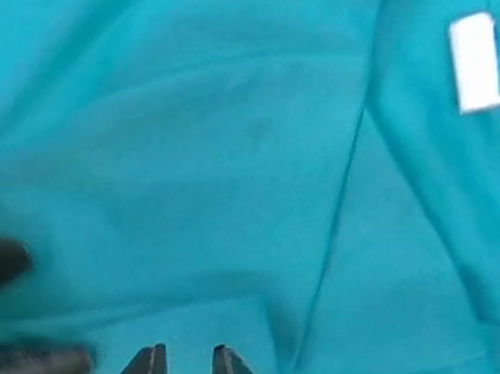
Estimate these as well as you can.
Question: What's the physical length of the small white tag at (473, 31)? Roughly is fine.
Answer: Probably 3 centimeters.

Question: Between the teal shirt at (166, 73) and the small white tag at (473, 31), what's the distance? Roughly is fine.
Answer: Roughly 9 centimeters.

